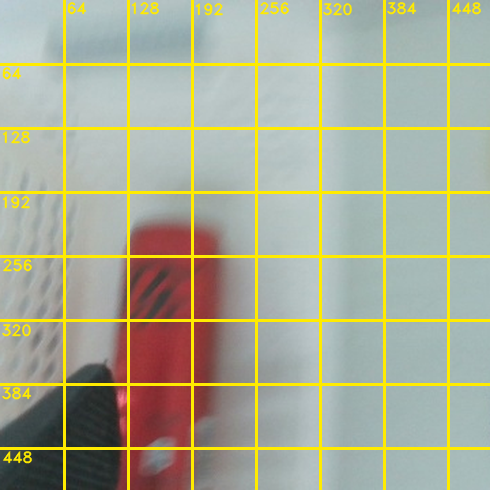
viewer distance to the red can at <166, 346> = 31.1 cm
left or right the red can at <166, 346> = Left
